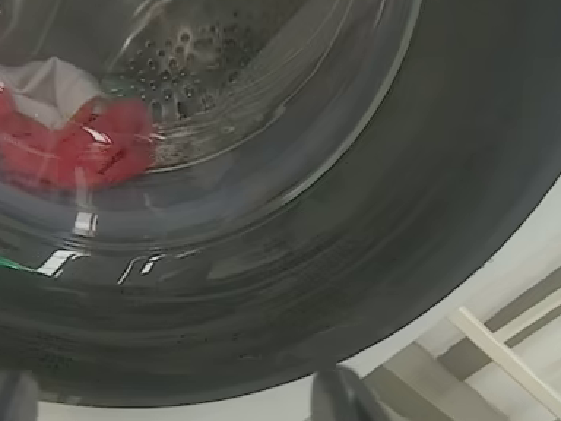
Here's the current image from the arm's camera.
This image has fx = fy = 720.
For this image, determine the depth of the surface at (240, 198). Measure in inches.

16.3 inches

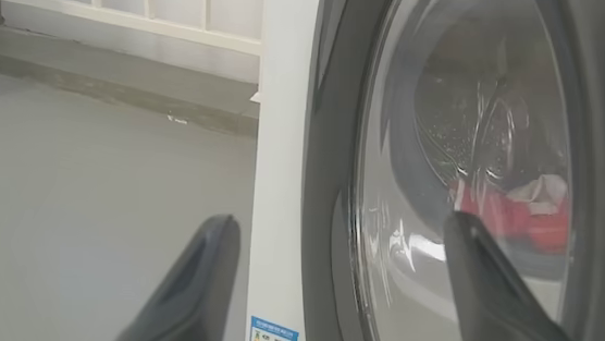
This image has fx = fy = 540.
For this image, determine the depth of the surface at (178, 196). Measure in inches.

45.8 inches

